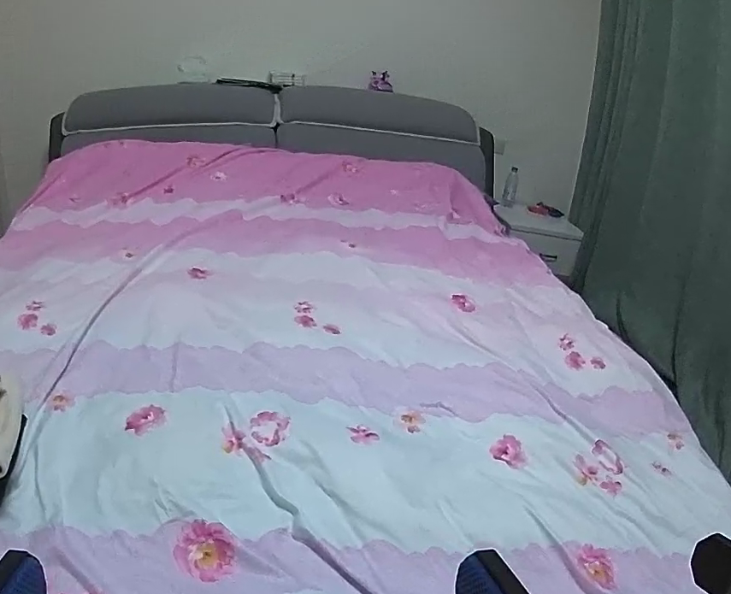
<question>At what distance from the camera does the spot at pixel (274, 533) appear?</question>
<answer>about 0.58 meters</answer>
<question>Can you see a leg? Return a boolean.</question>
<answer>false</answer>
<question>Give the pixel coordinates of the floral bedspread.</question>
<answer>(300, 376)</answer>
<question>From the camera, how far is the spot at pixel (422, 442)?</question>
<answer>about 0.77 meters</answer>
